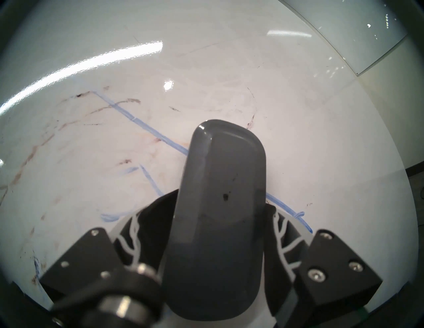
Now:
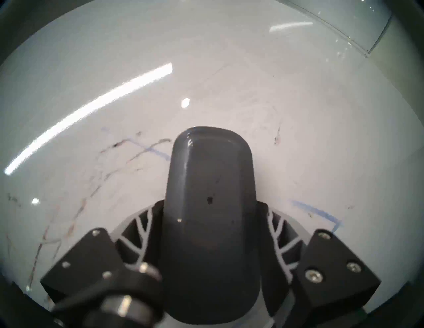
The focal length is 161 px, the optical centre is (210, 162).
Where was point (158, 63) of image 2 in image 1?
[146, 26]
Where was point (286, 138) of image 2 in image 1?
[259, 126]
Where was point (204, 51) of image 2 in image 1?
[196, 27]
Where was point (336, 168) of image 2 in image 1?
[301, 165]
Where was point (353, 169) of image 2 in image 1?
[317, 169]
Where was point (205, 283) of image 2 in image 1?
moved
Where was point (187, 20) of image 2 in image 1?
out of view
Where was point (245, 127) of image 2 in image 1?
[221, 106]
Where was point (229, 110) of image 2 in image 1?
[208, 86]
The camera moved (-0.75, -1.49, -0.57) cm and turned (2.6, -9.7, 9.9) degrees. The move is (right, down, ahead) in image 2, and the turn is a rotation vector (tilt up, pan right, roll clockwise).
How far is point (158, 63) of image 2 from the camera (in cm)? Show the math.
In image 1: (146, 26)
Lens distortion: too large to triangulate
Depth ~ 18.0 cm
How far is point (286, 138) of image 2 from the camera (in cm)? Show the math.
In image 1: (259, 126)
Lens distortion: small
Corrected for the turn = (259, 126) rotated by (-2.6, 9.7, -9.9) degrees = (283, 121)
Shift in y = 121 - 138 = -17 px
Pixels from centre = 121 - 162 = -41 px
Depth = (focal length * move down - pixels from centre * move ahead) / shift = (161 * (-1.49) - (-41) * (-0.57)) / (-17) = (-239.89 - 23.37) / (-17) = -263.26 / (-17) = 15.5 cm
